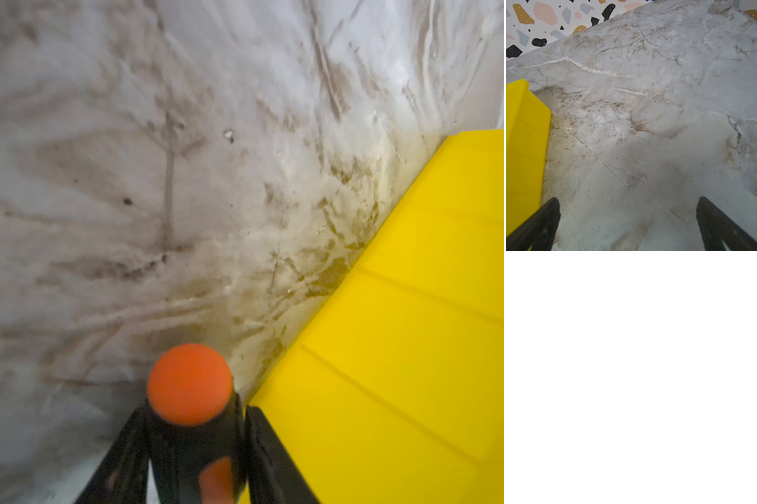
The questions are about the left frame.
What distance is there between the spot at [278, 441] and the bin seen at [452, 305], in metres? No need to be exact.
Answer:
~0.09 metres.
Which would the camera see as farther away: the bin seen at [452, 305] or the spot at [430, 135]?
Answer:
The spot at [430, 135].
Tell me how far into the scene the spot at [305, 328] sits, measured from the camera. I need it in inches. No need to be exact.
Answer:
~6 inches.
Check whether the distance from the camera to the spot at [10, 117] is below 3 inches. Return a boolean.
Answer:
True
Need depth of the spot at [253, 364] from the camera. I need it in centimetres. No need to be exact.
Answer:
~13 centimetres.
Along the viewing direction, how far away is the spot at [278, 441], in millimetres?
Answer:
~76 millimetres.
